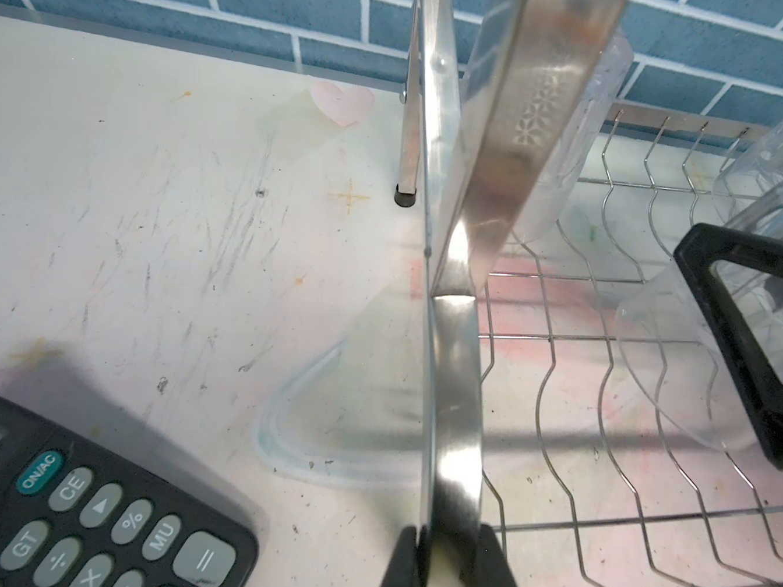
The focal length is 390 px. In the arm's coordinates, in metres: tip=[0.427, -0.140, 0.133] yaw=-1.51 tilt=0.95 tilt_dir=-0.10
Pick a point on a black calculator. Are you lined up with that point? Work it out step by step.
Black calculator: at (52, 515)
Where the gripper would land if lowered straight down: (441, 544)
Offset right in the picture ≈ -0.144 m
Offset up in the picture ≈ 0.010 m
Picture right, in the arm's axes = (cos(yaw), sin(yaw)) = (cos(-1.51), sin(-1.51)) = (0.061, -0.998)
Picture up, in the arm's axes = (-sin(yaw), cos(yaw)) = (0.998, 0.061)
Move = offset right × picture right + offset up × picture up = -0.144 × (0.061, -0.998) + 0.010 × (0.998, 0.061) = (0.001, 0.144) m
Goal = tip + move = (0.427, -0.140) + (0.001, 0.144) = (0.428, 0.004) m
Length of the move = √(0.001² + 0.144²) = 0.144 m
Lined up (within 0.02 m)? 0.144 ≥ 0.02, so no
